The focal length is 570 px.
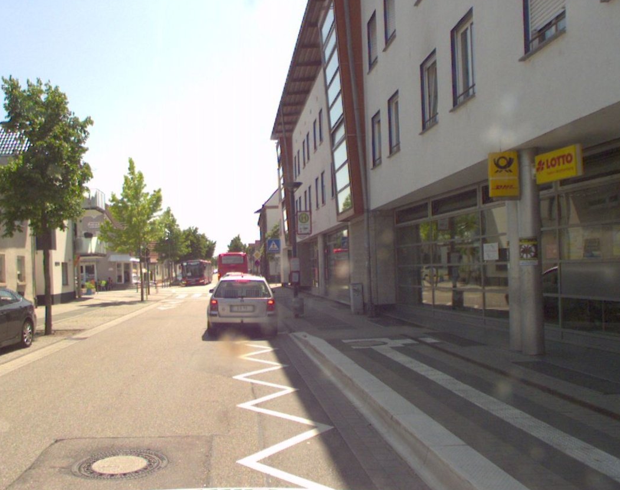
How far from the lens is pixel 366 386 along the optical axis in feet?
22.1

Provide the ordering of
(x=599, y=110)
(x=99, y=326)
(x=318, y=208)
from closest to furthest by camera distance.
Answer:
(x=599, y=110) < (x=99, y=326) < (x=318, y=208)

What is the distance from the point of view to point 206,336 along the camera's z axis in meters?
13.2

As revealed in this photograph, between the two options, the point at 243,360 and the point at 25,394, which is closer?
the point at 25,394

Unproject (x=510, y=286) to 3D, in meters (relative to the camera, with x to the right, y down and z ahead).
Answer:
(3.03, 0.66, 9.48)

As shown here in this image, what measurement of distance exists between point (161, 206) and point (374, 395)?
2955 cm

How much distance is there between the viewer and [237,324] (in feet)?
42.5

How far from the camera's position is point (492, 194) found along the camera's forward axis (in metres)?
9.09

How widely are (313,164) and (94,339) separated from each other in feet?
58.6

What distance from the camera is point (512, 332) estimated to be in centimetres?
945

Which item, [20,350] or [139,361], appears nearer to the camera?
[139,361]

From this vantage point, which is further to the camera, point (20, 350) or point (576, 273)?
point (20, 350)

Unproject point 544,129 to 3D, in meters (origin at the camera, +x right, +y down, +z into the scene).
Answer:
(3.01, -1.49, 8.24)

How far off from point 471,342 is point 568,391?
3880 mm

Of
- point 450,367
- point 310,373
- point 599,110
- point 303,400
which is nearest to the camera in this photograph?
point 303,400

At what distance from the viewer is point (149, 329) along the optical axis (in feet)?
49.3

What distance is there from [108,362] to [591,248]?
8.09 metres

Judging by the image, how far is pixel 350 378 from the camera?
24.3 ft

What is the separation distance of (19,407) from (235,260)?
135 ft

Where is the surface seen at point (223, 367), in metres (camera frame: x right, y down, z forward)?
(-1.42, 1.93, 8.94)

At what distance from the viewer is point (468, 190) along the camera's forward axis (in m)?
14.5

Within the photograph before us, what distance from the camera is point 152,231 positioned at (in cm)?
3201

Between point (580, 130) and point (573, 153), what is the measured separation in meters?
1.69
